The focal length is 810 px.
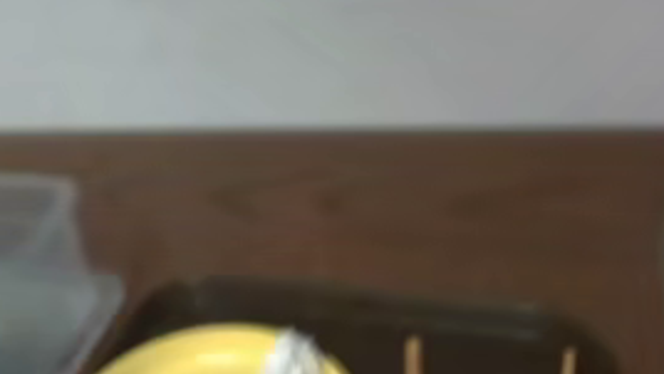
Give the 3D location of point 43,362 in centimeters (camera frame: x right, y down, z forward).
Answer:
(-19.1, 11.6, 50.4)

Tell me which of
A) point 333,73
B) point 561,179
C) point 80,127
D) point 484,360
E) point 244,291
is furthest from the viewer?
point 80,127

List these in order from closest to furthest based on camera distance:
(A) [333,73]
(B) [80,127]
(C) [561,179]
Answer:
(C) [561,179], (A) [333,73], (B) [80,127]

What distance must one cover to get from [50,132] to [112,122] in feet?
0.266

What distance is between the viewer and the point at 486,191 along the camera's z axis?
619 mm

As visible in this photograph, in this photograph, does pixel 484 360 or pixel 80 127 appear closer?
pixel 484 360

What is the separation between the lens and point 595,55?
2.054 feet

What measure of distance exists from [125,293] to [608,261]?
0.326 metres

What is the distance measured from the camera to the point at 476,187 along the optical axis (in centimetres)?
62.3

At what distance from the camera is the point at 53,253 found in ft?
1.643

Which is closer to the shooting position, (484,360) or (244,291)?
(484,360)

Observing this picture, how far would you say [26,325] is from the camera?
0.482 metres

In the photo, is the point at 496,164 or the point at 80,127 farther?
the point at 80,127

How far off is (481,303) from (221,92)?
0.330 metres

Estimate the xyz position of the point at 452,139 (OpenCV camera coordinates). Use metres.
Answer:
(0.093, -0.037, 0.682)

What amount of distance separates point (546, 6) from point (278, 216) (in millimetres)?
243

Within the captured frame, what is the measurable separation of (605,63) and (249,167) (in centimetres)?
28.2

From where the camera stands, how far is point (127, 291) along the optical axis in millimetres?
579

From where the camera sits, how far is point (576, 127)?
26.06 inches

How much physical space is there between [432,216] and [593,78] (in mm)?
158

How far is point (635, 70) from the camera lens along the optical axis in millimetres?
625

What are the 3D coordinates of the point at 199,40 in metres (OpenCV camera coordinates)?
(-0.117, -0.127, 0.702)

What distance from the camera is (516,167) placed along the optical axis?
2.087ft
